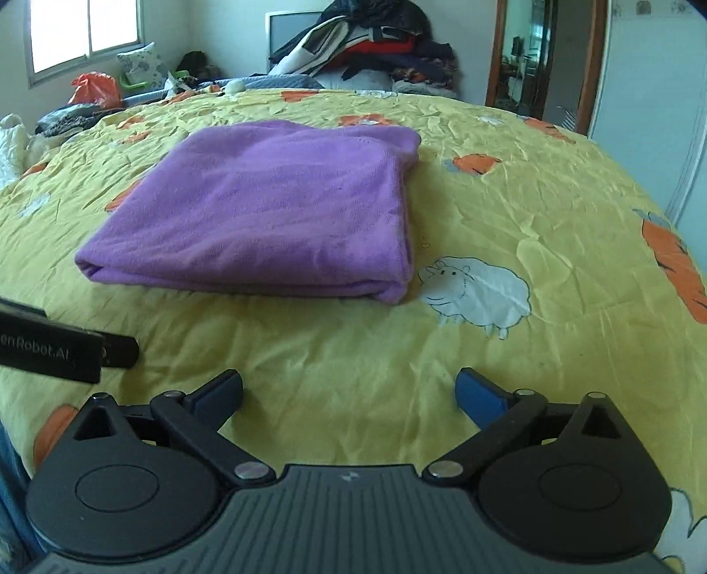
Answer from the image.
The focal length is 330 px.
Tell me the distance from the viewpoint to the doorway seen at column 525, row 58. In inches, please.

112 inches

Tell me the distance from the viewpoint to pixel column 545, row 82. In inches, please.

108 inches

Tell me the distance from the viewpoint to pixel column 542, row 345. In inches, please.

6 inches

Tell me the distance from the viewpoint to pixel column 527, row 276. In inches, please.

8 inches

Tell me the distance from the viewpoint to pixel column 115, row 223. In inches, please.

8 inches

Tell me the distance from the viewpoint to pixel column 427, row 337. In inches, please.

7 inches

